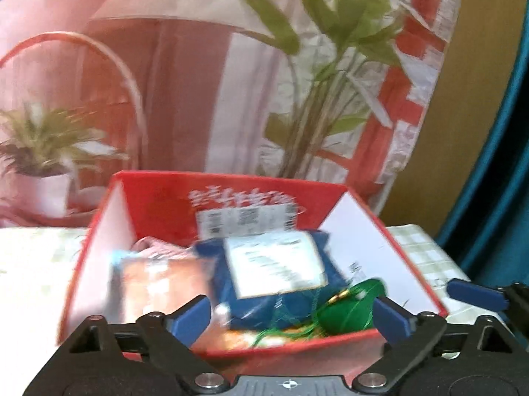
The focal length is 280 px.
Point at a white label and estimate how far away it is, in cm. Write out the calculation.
Position in the image: (280, 261)
Opposite edges: (229, 269), (319, 256)
Size in the image = √((319 - 229)² + (269 - 256)²) = 91 px
Real size ≈ 9.0 cm
Depth = focal length × real size / size in the image = 280 × 9.0 / 91 = 27.7 cm
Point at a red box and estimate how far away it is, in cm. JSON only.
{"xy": [157, 205], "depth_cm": 30.7}
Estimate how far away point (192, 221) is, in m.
0.335
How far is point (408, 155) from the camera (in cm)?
50.8
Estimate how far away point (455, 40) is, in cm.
41.1
